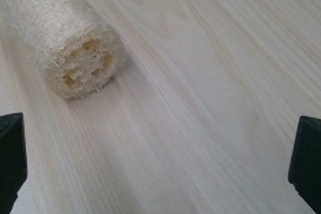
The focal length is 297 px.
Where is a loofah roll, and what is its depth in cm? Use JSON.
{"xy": [62, 28], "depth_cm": 14.8}
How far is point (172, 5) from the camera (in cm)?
22.5
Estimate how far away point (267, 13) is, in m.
0.22
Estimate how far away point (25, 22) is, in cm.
16.2
